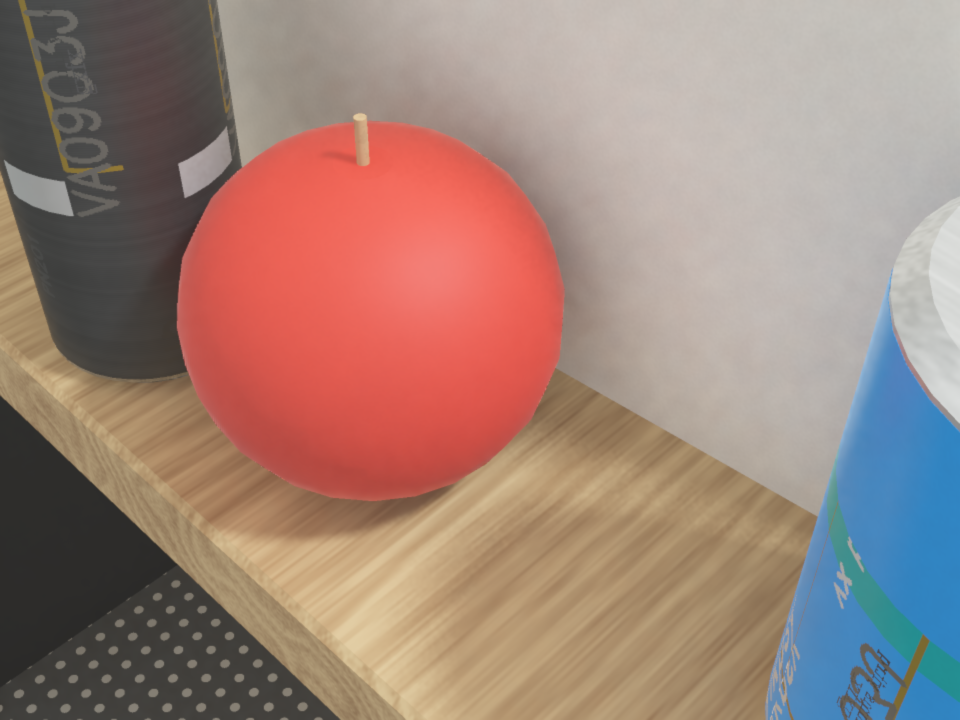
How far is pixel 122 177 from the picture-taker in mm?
259

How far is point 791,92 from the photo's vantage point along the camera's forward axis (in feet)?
0.723

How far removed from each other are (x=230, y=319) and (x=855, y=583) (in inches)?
4.79

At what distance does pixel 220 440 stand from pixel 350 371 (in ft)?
0.243

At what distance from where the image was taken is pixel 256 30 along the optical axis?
12.47 inches

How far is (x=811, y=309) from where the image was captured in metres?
0.244

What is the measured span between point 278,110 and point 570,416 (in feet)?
0.376

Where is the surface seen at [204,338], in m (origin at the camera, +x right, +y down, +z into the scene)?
(-0.053, -0.004, 0.240)

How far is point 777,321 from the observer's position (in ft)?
0.825

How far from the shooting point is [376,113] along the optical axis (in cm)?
30.2

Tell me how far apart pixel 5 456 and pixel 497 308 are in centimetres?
67.4

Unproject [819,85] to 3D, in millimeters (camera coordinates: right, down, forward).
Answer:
(59, -48, 216)

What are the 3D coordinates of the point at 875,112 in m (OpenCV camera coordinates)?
(0.067, -0.042, 0.211)

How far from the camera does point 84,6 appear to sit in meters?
0.233

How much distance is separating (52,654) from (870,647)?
88.5cm

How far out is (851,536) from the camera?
7.05 inches

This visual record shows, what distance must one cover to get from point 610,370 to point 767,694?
8.9cm

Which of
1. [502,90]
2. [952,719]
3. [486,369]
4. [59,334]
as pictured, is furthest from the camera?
[59,334]

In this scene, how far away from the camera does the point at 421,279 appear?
228 mm

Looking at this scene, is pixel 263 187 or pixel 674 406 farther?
pixel 674 406

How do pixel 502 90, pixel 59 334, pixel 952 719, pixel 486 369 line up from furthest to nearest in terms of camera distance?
pixel 59 334 → pixel 502 90 → pixel 486 369 → pixel 952 719
